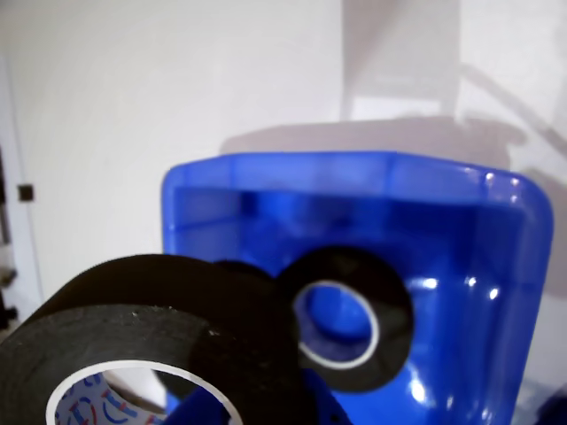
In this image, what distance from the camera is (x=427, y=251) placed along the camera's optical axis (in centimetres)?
13.7

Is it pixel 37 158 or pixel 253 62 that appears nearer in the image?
pixel 253 62

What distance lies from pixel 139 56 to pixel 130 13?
0.026m

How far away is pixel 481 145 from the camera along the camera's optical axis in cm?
12.6

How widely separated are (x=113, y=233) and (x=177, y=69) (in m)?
0.122

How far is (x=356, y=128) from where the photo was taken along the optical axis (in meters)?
0.145

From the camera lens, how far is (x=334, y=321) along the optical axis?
0.156 meters

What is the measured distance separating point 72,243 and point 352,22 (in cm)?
24.8

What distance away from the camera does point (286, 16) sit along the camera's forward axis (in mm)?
149

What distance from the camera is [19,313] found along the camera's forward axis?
28.3 cm

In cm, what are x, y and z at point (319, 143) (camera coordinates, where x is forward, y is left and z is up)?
(15.4, -1.9, 3.7)

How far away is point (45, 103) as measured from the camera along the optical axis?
0.777ft

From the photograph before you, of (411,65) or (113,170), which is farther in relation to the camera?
(113,170)

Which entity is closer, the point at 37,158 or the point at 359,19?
the point at 359,19

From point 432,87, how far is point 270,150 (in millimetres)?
80

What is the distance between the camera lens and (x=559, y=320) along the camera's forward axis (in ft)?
0.393

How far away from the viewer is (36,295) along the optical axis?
10.59 inches

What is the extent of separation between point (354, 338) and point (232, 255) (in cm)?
7.5

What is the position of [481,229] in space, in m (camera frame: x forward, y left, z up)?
(0.123, -0.080, -0.005)

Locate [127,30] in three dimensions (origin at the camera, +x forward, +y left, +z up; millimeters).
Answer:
(191, 96, 116)

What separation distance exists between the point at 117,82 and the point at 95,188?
0.249 ft
